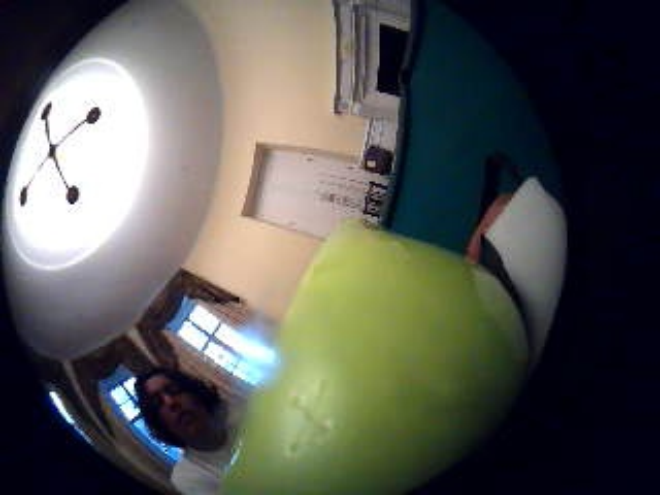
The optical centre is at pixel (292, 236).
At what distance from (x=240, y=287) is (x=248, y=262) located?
1.695ft

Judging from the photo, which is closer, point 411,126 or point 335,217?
point 411,126

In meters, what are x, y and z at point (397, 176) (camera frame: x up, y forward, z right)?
(0.272, 0.611, 0.467)

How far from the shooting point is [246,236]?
3191mm

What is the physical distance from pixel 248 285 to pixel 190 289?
1.117 metres

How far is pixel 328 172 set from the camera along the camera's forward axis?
9.931ft

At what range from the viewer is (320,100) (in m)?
2.438

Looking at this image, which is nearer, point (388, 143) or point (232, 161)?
point (388, 143)

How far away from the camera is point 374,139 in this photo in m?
2.325

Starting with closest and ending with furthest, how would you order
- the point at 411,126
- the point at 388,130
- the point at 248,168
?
the point at 411,126, the point at 388,130, the point at 248,168

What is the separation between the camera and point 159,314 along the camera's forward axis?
2229 millimetres

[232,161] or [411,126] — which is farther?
[232,161]

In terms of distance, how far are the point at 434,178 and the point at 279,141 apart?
3193mm

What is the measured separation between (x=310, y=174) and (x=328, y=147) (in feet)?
2.219

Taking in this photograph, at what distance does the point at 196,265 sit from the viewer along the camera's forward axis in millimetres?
3262

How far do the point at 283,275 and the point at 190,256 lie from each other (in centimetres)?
230.9

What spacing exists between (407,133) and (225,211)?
3.534m

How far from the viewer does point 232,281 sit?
9.904 ft

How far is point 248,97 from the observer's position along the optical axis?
2.810m

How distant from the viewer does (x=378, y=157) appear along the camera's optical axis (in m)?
2.188

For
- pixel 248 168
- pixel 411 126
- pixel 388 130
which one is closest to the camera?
pixel 411 126

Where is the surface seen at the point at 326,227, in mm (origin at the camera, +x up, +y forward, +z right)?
(173, 3041, 658)

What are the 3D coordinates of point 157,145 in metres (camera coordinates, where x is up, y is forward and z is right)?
(1.687, 2.089, -2.480)
